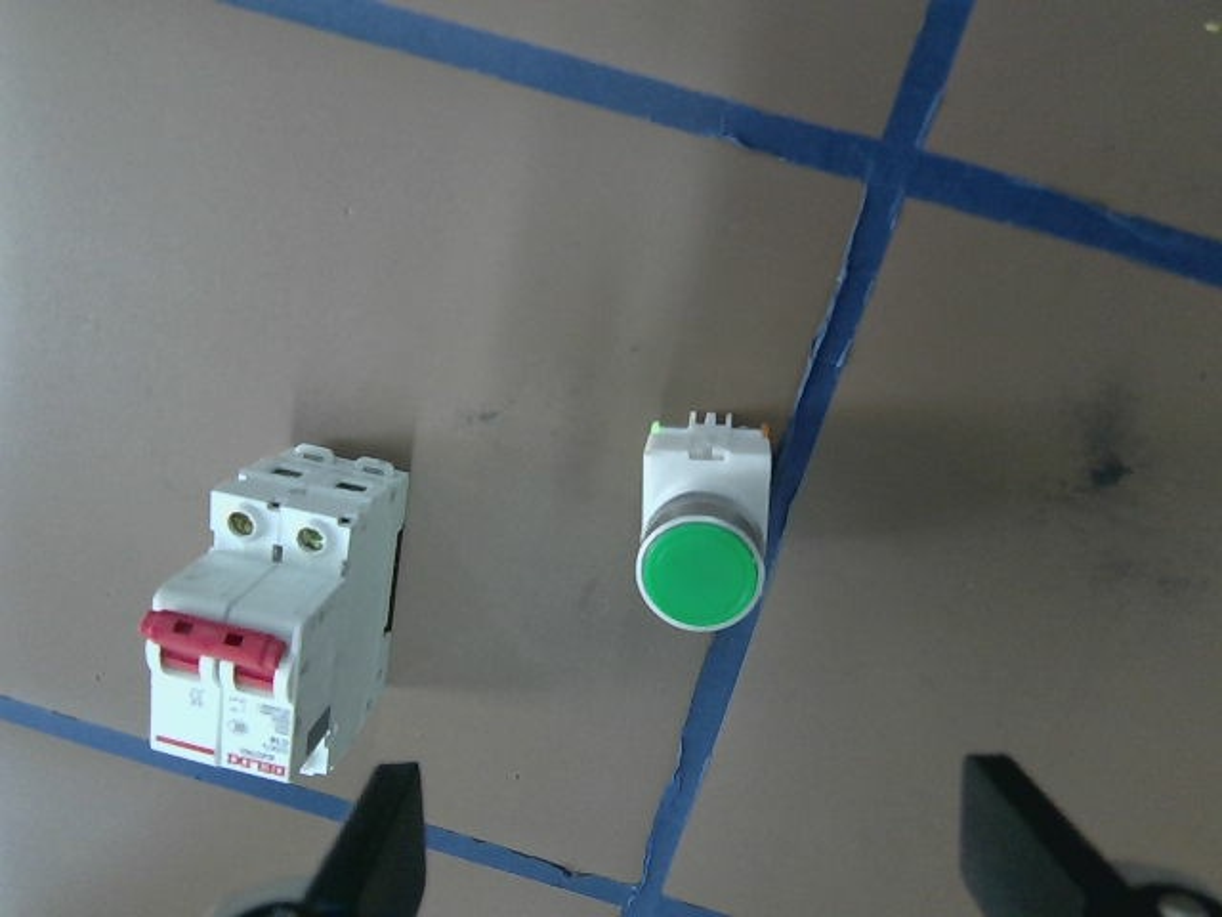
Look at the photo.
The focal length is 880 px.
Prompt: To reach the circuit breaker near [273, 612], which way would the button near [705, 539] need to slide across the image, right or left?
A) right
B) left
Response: B

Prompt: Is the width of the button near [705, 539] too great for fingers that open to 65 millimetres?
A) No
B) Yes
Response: A

